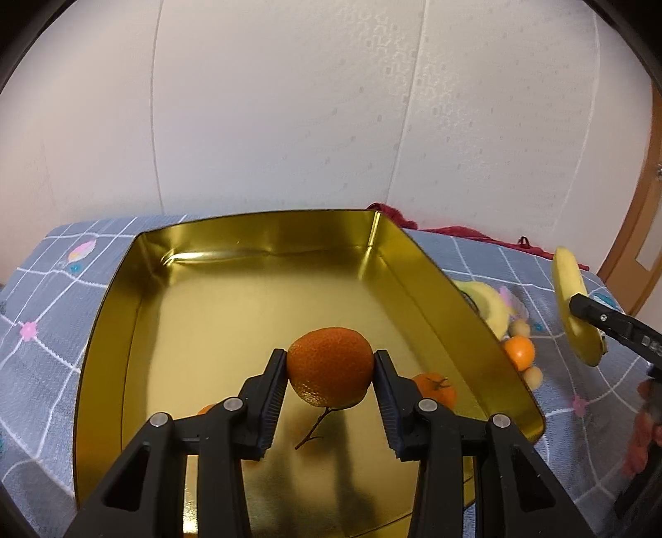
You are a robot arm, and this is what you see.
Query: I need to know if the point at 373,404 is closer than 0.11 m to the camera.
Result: Nope
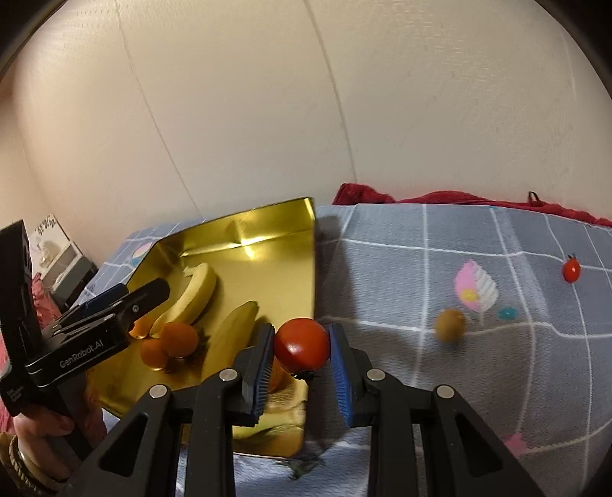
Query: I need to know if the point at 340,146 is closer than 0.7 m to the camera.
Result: Yep
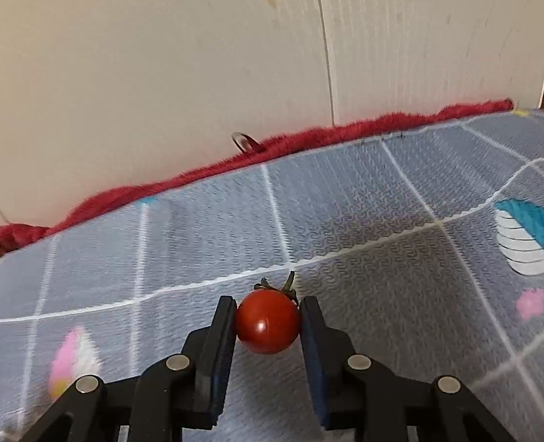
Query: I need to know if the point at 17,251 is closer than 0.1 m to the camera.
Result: Nope
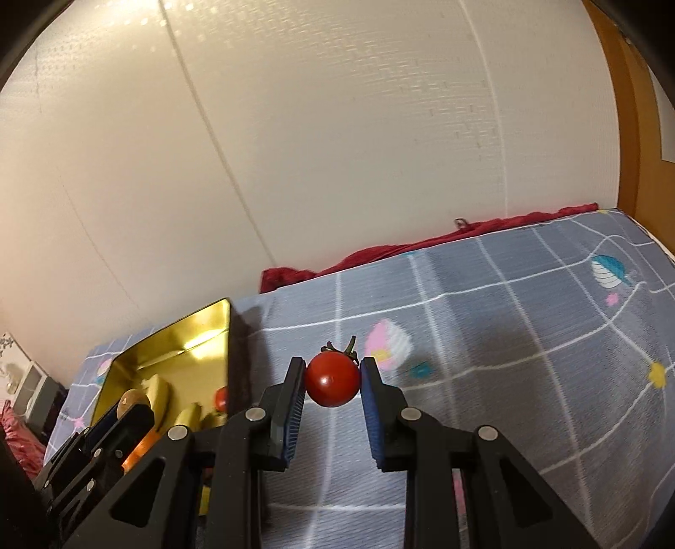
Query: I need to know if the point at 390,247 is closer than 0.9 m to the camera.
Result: Yep
